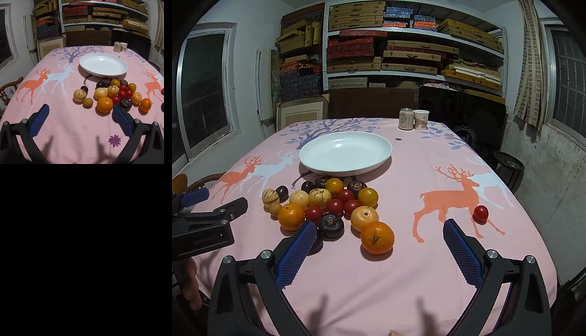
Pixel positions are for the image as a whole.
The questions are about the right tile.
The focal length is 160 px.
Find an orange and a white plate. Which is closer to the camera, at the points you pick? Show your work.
Orange: at (378, 237), depth ≈ 18.9 cm
White plate: at (345, 153), depth ≈ 45.8 cm
Depths: 18.9 < 45.8
Closer: orange
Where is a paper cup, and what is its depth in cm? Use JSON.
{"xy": [421, 119], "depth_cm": 65.1}
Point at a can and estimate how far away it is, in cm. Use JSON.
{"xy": [406, 119], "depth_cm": 64.8}
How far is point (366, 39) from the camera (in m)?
1.02
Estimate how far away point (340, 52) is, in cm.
109.3
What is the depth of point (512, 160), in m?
1.15
